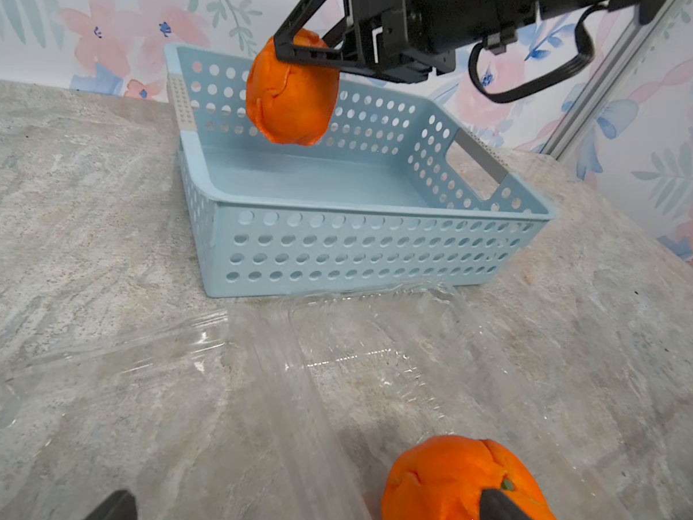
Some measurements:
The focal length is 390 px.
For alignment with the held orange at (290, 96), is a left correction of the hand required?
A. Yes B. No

A

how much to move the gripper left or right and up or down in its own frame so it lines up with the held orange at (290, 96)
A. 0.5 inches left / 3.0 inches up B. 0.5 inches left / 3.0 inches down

A

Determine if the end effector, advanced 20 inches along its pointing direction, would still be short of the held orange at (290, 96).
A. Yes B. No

B

